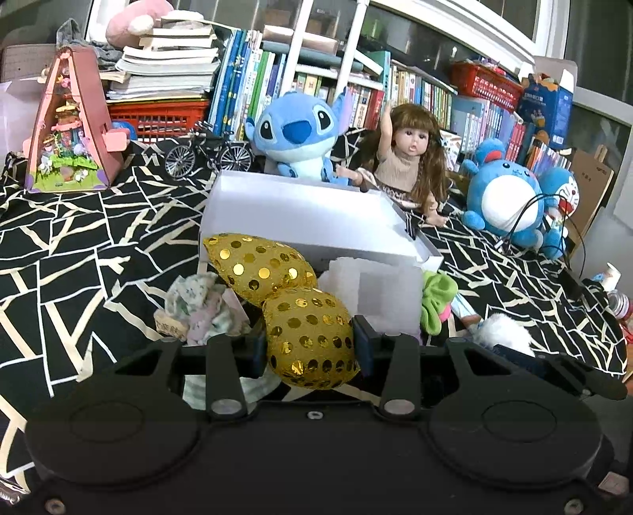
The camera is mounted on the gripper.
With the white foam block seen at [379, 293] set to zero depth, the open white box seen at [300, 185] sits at 30 centimeters.
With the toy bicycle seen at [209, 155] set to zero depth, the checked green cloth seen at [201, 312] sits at -33 centimeters.
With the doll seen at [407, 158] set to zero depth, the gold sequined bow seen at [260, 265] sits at -40 centimeters.
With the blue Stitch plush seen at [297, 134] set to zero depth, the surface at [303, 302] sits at -32 centimeters.
